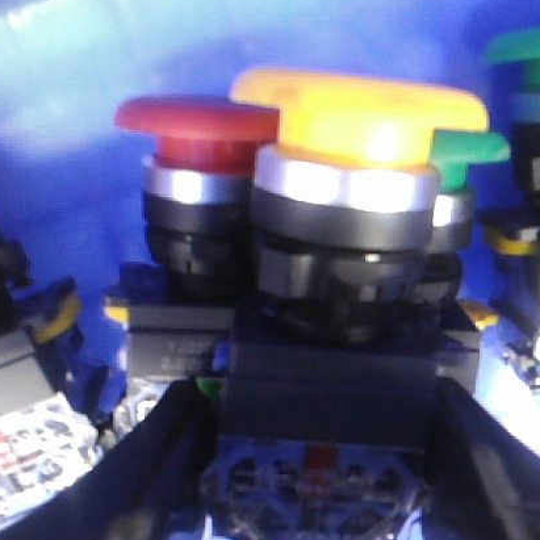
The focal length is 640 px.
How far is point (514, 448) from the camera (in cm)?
8.6
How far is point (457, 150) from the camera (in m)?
0.12
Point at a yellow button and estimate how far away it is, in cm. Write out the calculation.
Position in the image: (351, 121)
Endpoints: (353, 164), (363, 77)
Size in pixels = √((363 − 353)² + (164 − 77)²) = 88 px
Physical size ≈ 1.2 cm
Depth = focal length × physical size / size in pixels = 640 × 1.2 / 88 = 8.7 cm
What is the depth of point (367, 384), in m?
0.10
